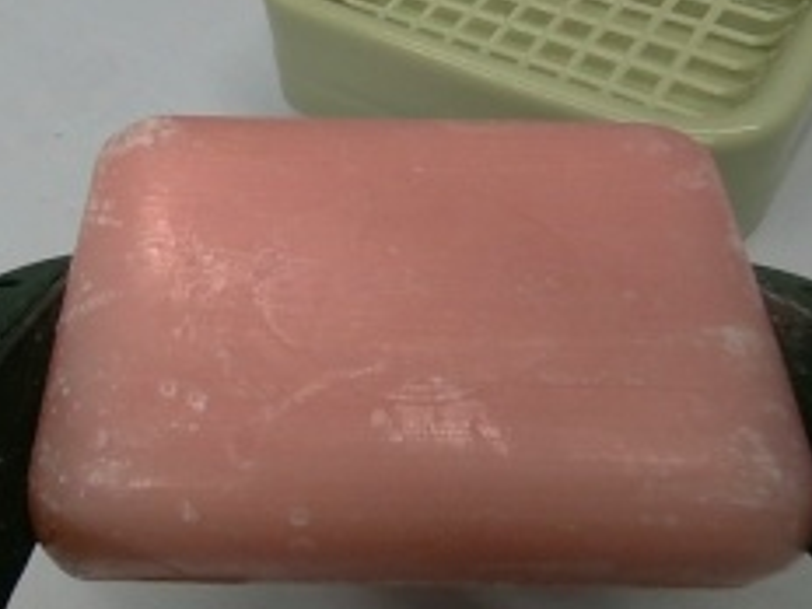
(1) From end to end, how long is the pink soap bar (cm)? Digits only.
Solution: 6.9
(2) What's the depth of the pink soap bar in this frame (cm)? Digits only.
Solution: 7.0
